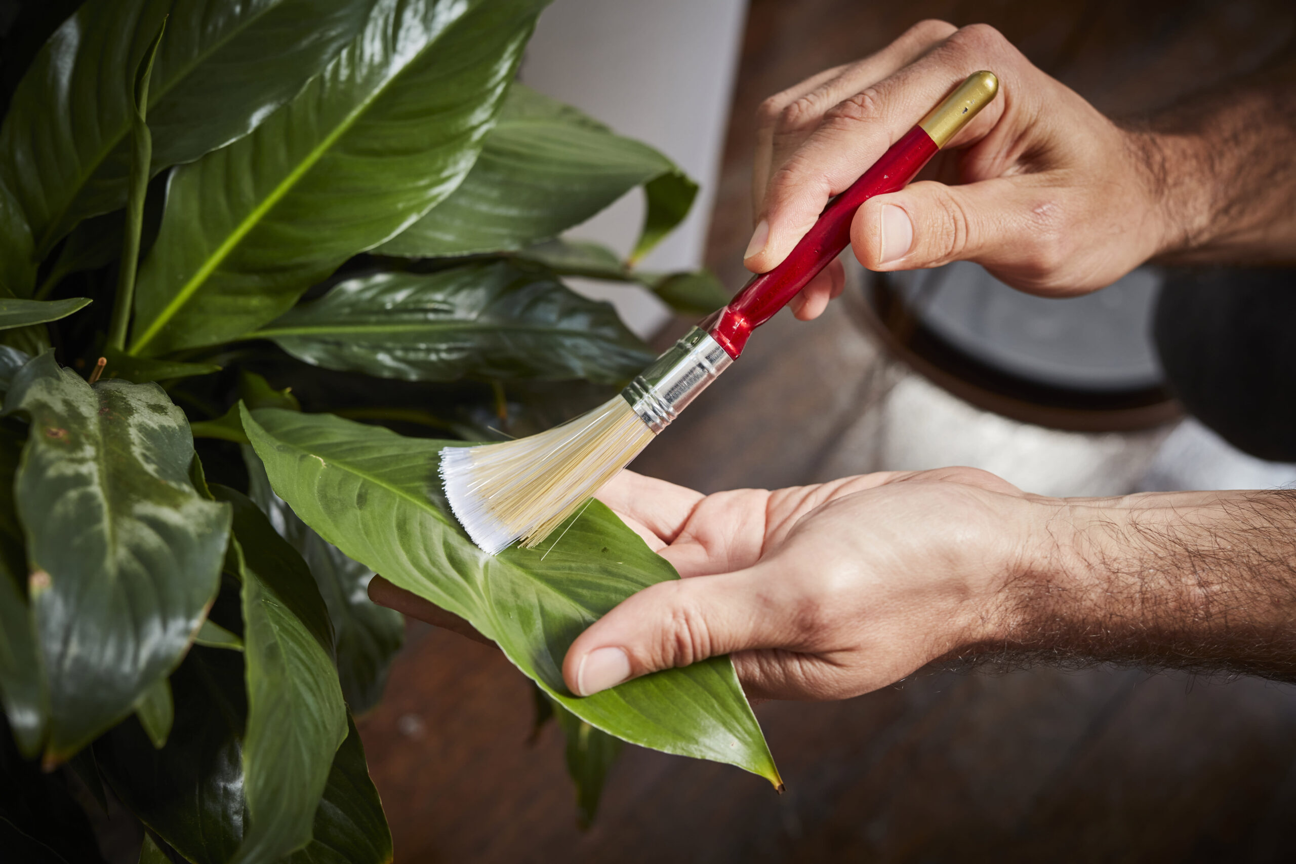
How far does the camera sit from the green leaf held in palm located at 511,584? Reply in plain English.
The distance from the camera to the green leaf held in palm located at 511,584 is 13.1 inches.

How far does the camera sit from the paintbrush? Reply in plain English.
The distance from the camera to the paintbrush is 13.6 inches.

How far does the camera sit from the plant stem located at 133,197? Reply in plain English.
The distance from the camera to the plant stem located at 133,197 is 13.2 inches.

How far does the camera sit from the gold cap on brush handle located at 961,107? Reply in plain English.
The distance from the camera to the gold cap on brush handle located at 961,107 is 13.8 inches.

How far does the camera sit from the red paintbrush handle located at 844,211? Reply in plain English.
The distance from the camera to the red paintbrush handle located at 844,211 is 14.1 inches.

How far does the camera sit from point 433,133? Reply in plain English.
The distance from the camera to point 433,133 is 14.8 inches.

